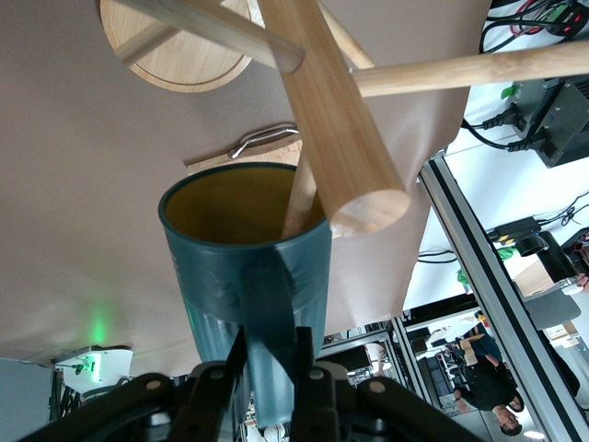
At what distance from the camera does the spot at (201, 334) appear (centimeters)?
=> Approximately 16.8 cm.
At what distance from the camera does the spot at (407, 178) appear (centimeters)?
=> Approximately 62.2 cm.
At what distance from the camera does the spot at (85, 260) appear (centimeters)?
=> Approximately 63.3 cm.
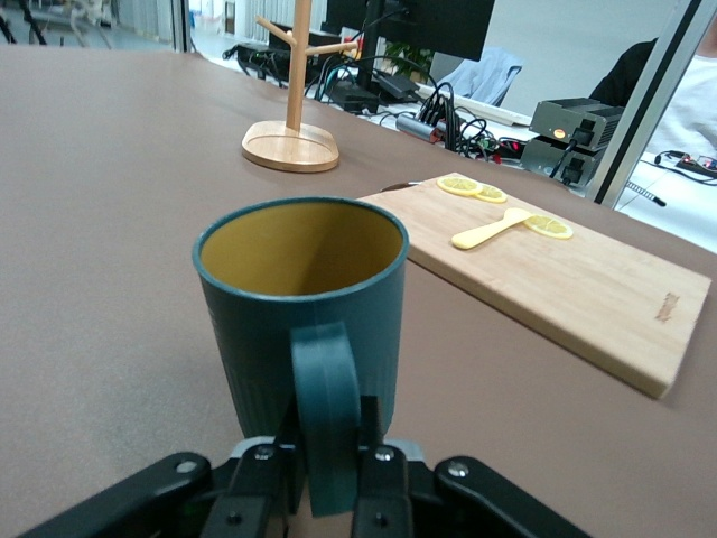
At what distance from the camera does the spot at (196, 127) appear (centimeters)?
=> Approximately 66.9 cm.
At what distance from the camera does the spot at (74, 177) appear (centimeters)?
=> Approximately 45.4 cm.
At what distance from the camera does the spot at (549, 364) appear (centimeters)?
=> Approximately 32.0 cm.
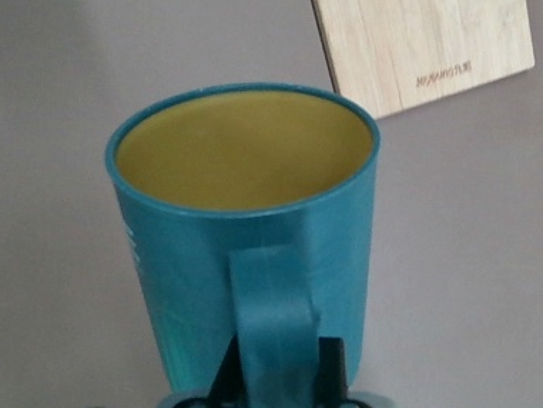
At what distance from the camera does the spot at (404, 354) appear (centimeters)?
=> Approximately 68.0 cm.
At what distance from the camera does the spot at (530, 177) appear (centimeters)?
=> Approximately 66.0 cm.
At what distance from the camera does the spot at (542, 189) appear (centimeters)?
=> Approximately 66.8 cm.
